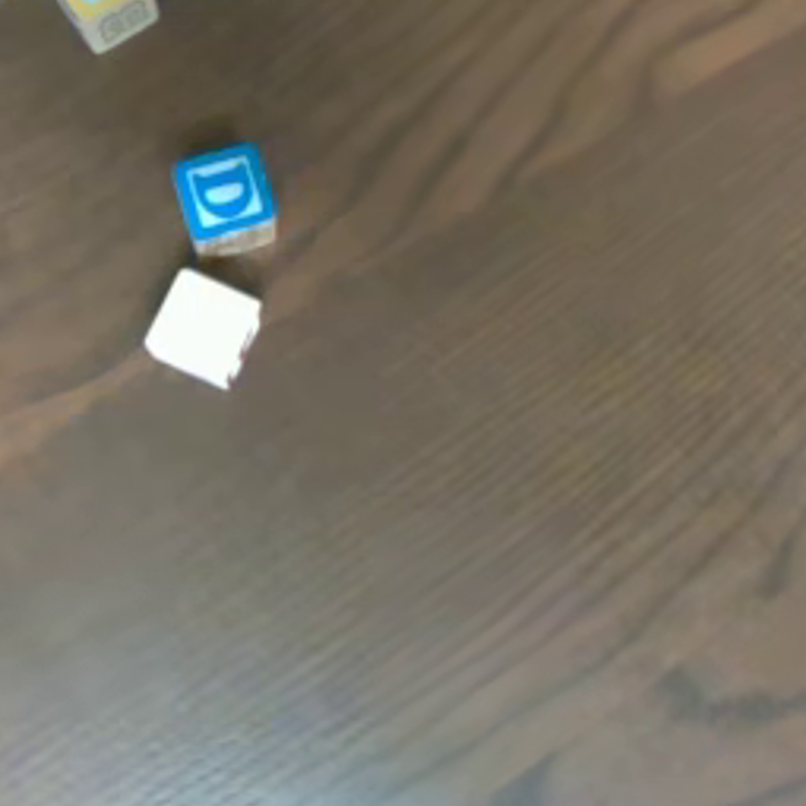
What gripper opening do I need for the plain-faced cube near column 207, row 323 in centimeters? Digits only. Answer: 3.3
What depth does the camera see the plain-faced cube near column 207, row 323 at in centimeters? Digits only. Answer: 35.7
